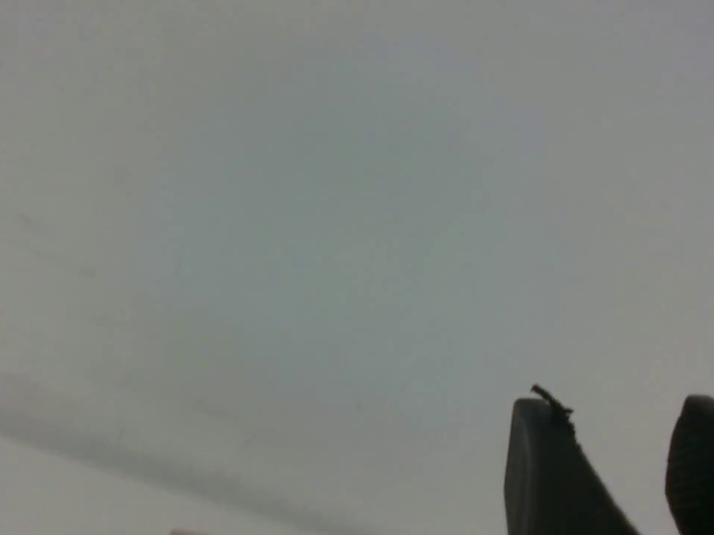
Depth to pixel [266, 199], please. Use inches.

16.6

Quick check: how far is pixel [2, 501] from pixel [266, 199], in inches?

10.3

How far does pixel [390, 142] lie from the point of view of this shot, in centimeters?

42.5

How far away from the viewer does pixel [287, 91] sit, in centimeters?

41.3

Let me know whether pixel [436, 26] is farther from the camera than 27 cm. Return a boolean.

true

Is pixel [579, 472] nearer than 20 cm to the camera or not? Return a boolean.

true

